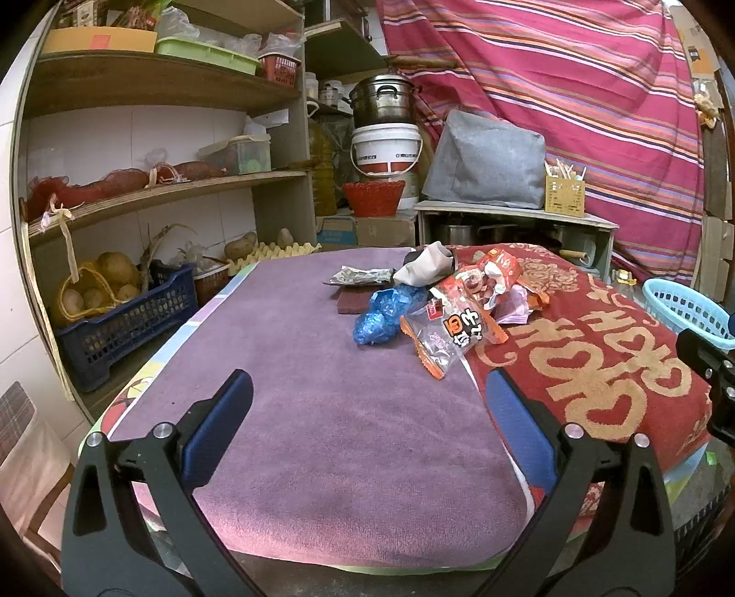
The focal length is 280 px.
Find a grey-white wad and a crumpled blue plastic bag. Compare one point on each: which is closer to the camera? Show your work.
Grey-white wad: at (425, 264), depth ≈ 33.3 cm
Crumpled blue plastic bag: at (383, 314), depth ≈ 28.2 cm
Depths: 28.2 < 33.3
Closer to the camera: crumpled blue plastic bag
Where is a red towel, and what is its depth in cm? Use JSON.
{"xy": [596, 367], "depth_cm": 20.7}
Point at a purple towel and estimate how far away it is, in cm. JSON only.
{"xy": [321, 436], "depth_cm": 18.7}
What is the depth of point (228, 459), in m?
0.162
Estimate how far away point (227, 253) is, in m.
0.827
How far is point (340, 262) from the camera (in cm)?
56.7
